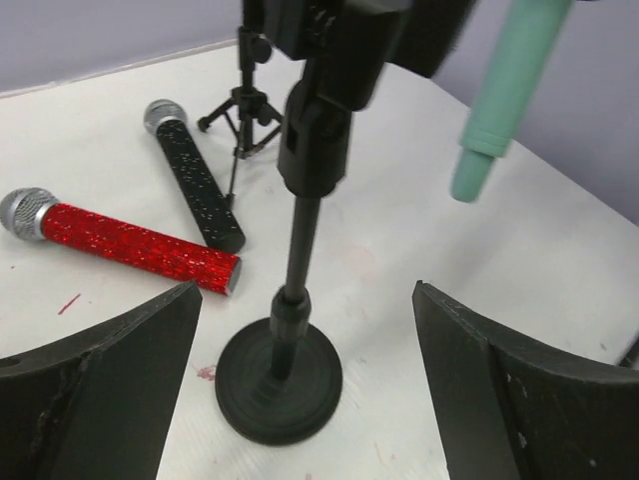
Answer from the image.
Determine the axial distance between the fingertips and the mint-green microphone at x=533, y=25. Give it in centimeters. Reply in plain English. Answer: The approach-axis offset between the TCP and the mint-green microphone at x=533, y=25 is 15.7cm.
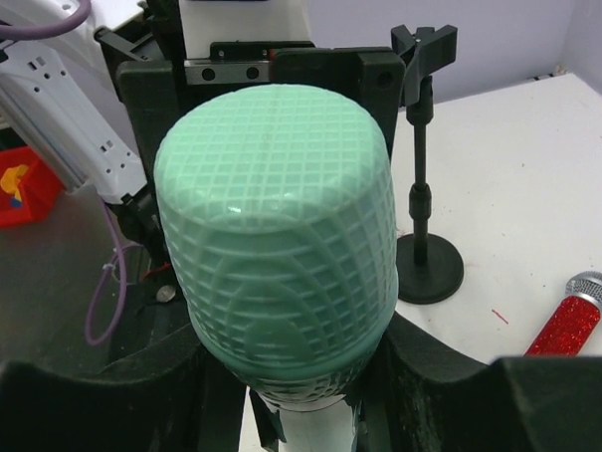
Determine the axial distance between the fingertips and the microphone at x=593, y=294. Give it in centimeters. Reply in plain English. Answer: The approach-axis offset between the TCP and the microphone at x=593, y=294 is 14.0cm.
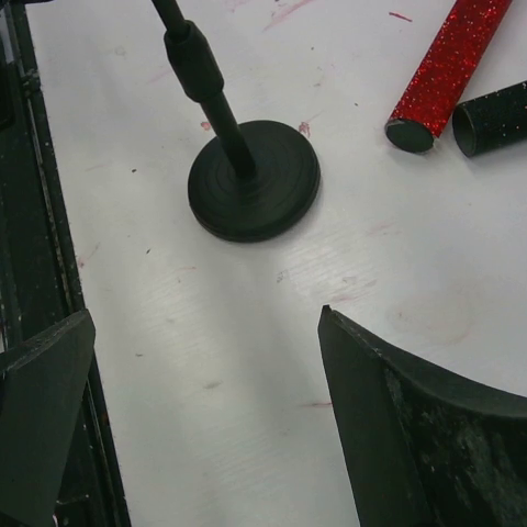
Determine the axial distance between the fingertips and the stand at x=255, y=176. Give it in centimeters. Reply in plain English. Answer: The approach-axis offset between the TCP and the stand at x=255, y=176 is 20.2cm.
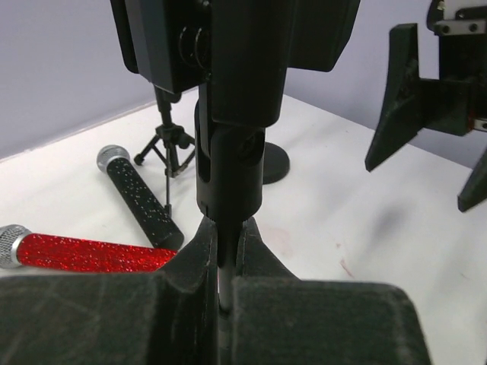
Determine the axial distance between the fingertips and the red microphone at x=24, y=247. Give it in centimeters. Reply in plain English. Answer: The approach-axis offset between the TCP and the red microphone at x=24, y=247 is 8.2cm.
